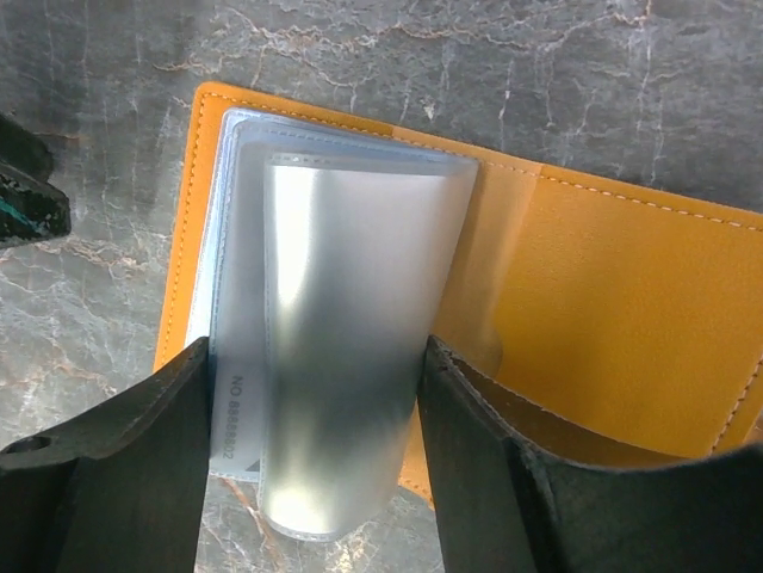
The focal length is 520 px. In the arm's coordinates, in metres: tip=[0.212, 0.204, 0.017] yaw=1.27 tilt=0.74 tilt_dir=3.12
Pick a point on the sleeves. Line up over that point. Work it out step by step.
Sleeves: at (358, 310)
Spot straight below the gripper: (318, 346)
Gap right in the picture ≈ 0.017 m
Gap up in the picture ≈ 0.018 m
Picture right, in the arm's axes = (cos(yaw), sin(yaw)) = (cos(1.27), sin(1.27)) = (0.296, 0.955)
Picture up, in the arm's axes = (-sin(yaw), cos(yaw)) = (-0.955, 0.296)
Move = gap right × picture right + gap up × picture up = 0.017 × (0.296, 0.955) + 0.018 × (-0.955, 0.296) = (-0.012, 0.022) m
Goal = tip + move = (0.212, 0.204) + (-0.012, 0.022) = (0.200, 0.226) m
Length of the move = √((-0.012)² + 0.022²) = 0.025 m
Lined up already (within 0.02 m)? 0.025 ≥ 0.02, so no
